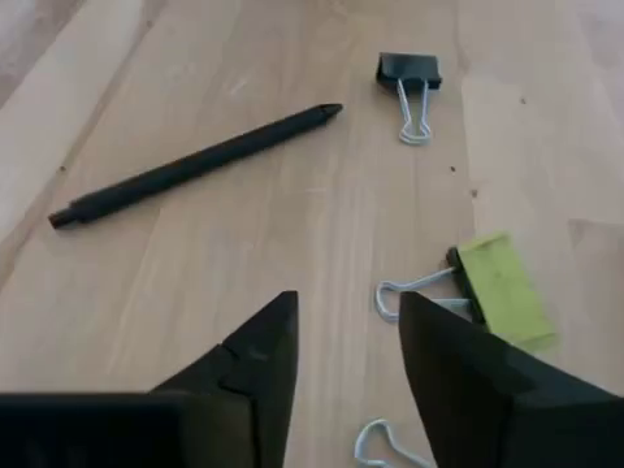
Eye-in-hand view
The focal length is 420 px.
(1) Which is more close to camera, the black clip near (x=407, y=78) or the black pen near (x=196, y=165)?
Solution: the black pen
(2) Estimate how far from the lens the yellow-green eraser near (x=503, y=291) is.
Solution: 157 mm
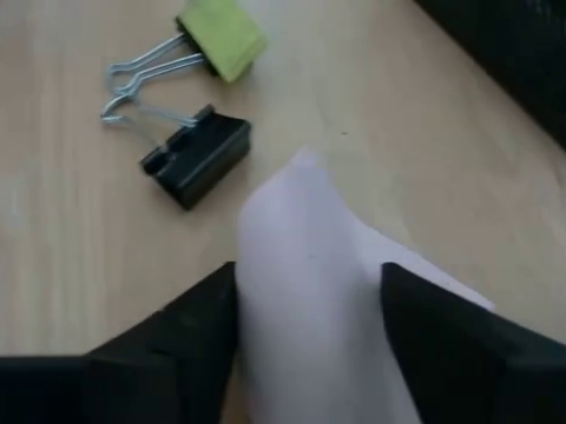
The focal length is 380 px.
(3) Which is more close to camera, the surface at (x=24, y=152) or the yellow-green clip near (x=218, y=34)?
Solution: the surface at (x=24, y=152)
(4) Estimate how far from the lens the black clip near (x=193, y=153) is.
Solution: 106 mm
